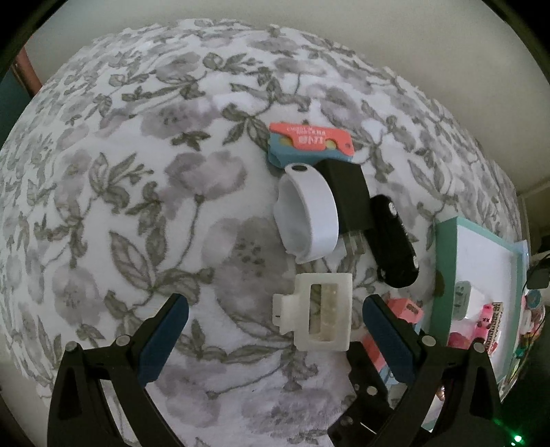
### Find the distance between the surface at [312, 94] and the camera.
19.1 cm from the camera.

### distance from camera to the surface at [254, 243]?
I'd say 15.1 cm.

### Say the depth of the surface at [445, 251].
The surface at [445, 251] sits about 15.7 cm away.

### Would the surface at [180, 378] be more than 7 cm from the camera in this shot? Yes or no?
yes

